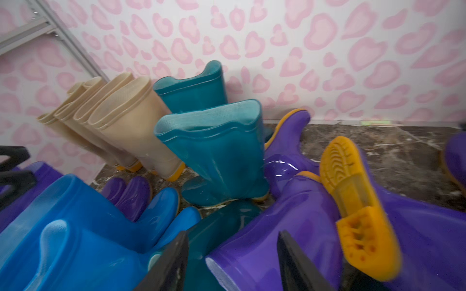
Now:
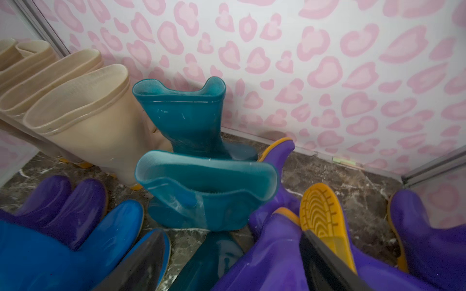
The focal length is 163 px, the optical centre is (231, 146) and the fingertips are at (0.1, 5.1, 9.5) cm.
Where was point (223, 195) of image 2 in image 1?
[218, 131]
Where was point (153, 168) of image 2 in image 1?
[166, 127]
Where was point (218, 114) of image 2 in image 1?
[221, 90]
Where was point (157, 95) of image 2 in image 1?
[170, 85]
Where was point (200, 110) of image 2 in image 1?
[204, 90]
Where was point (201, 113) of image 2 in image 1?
[206, 92]
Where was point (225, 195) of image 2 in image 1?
[219, 130]
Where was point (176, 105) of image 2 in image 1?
[186, 91]
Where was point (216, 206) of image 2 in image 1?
[221, 154]
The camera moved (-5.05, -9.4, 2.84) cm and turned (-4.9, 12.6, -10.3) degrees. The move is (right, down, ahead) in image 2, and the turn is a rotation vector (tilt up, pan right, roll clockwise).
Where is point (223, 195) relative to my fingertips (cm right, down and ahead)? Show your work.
In image 1: (218, 131)
Lens distortion: small
Without the rotation = (218, 131) rotated by (4.9, -12.6, 10.3) degrees = (185, 110)
Parallax in y = 110 - 195 = -85 px
Pixels from centre = 110 - 146 = -36 px
Depth = (focal length · move down - pixels from centre · move ahead) / parallax = (163 · (-9.4) - (-36) · 2.84) / (-85) = (-1532.2 - (-102.24)) / (-85) = -1429.96 / (-85) = 16.8 cm
Right of the camera ≈ -0.8 cm
Down from the camera ≈ 4.8 cm
Offset = (right, down, depth) - fingertips = (-0.8, 4.8, 16.8) - (0.1, 5.1, 9.5) = (-0.9, -0.3, 7.3) cm
Is that point where the fingertips would close? no
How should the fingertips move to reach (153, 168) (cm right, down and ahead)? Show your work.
In image 1: (166, 127)
Lens distortion: small
Without the rotation = (166, 127) rotated by (4.9, -12.6, 10.3) degrees = (125, 93)
Parallax in y = 93 - 168 = -75 px
Pixels from centre = 93 - 146 = -53 px
Depth = (focal length · move down - pixels from centre · move ahead) / parallax = (163 · (-9.4) - (-53) · 2.84) / (-75) = (-1532.2 - (-150.52)) / (-75) = -1381.68 / (-75) = 18.4 cm
Right of the camera ≈ -8.8 cm
Down from the camera ≈ 2.3 cm
Offset = (right, down, depth) - fingertips = (-8.8, 2.3, 18.4) - (0.1, 5.1, 9.5) = (-8.9, -2.8, 8.9) cm
Is that point where the fingertips would close? no
